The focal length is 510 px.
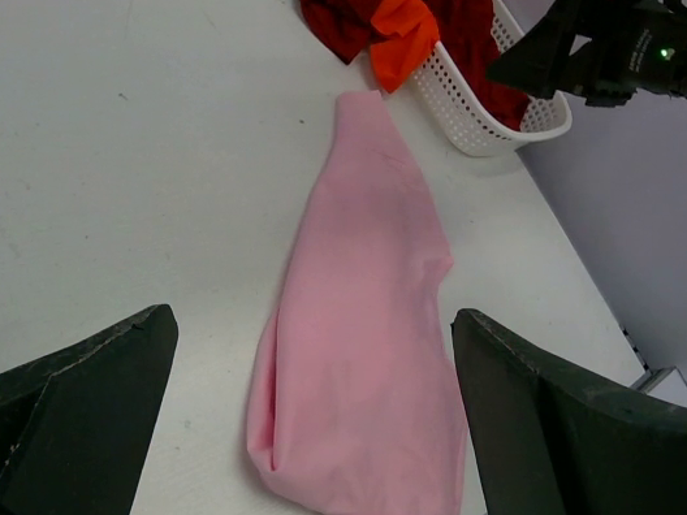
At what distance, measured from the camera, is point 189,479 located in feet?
1.29

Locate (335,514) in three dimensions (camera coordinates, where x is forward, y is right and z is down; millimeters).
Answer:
(417, -7, 212)

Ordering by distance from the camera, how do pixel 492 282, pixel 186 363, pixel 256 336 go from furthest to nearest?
pixel 492 282 > pixel 256 336 > pixel 186 363

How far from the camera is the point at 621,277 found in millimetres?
823

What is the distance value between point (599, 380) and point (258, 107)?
0.56 metres

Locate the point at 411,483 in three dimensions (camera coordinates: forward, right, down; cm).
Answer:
(48.9, 6.6, 21.7)

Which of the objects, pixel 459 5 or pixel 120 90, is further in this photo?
pixel 459 5

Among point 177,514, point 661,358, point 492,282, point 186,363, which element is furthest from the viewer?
point 661,358

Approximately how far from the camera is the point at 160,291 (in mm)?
445

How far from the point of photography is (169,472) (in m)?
0.39

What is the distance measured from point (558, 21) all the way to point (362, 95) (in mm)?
337

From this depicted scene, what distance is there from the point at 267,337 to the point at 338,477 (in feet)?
0.45

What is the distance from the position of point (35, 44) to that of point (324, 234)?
341 millimetres

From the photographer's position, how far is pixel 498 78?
460mm

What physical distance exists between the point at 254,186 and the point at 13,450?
0.48 m

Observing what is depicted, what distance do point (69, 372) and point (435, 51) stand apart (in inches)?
27.70

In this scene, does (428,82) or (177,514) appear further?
(428,82)

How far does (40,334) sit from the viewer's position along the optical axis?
383mm

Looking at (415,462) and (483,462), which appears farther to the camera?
(415,462)

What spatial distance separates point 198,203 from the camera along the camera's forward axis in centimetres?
50.2

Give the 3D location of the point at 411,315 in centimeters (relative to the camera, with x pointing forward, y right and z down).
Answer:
(56.7, 7.5, 6.4)

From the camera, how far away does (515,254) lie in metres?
0.73

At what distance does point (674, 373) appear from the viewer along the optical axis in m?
0.79
